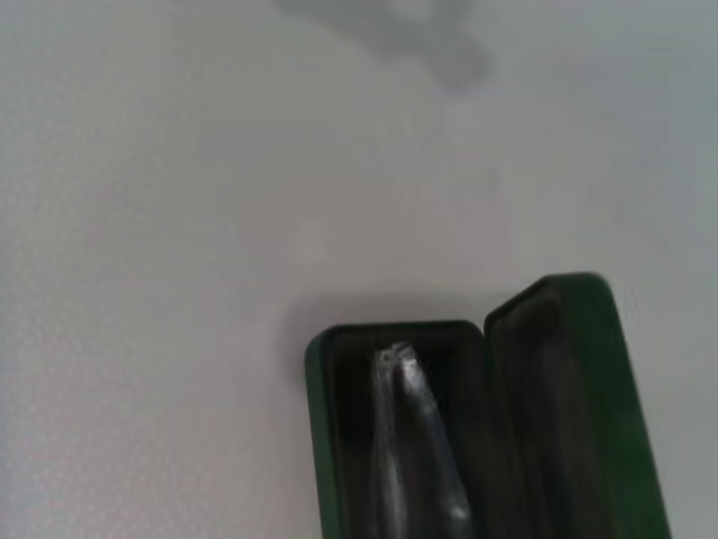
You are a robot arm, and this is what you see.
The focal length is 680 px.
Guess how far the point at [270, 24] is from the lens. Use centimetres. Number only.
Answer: 28.7
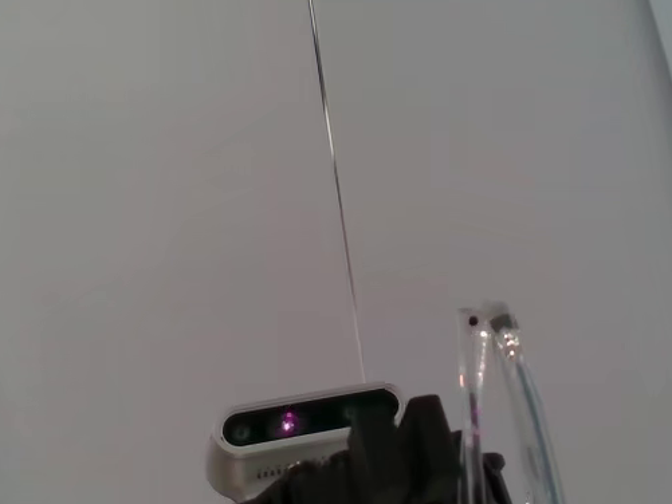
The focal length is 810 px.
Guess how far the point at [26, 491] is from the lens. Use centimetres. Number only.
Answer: 69.6
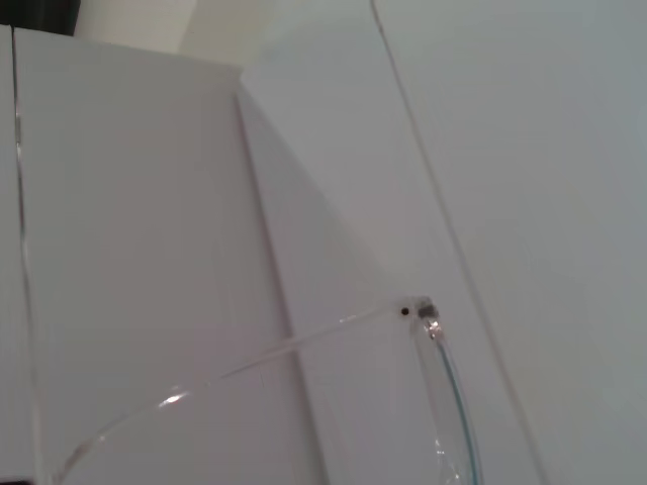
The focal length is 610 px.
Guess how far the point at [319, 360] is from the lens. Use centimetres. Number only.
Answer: 83.2
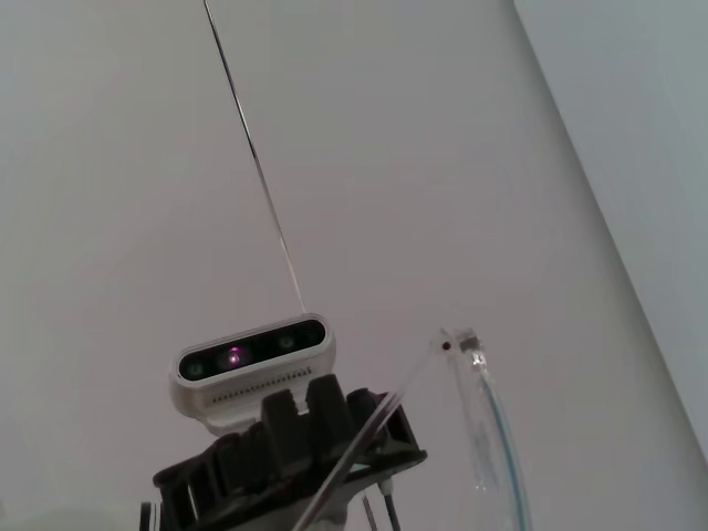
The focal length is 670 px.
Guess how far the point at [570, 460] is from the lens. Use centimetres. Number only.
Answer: 75.2
